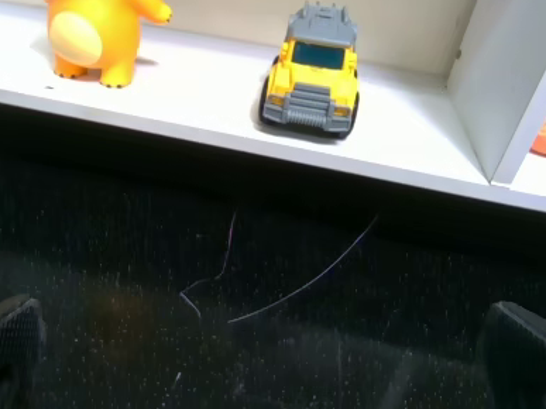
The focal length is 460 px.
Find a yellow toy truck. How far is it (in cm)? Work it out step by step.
Pixel: (318, 68)
Edge pixels: (273, 59), (356, 76)
Size in the image = √((356 - 273)² + (76 - 59)²) = 85 px
True size ≈ 5.4 cm
Distance from the camera = focal length × true size / size in the image = 460 × 5.4 / 85 = 29.2 cm
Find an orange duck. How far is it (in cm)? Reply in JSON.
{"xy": [93, 4], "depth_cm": 30.4}
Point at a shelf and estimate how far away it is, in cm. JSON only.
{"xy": [215, 113], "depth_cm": 32.4}
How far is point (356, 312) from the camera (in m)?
0.311
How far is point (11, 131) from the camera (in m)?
0.455
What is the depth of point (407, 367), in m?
0.278
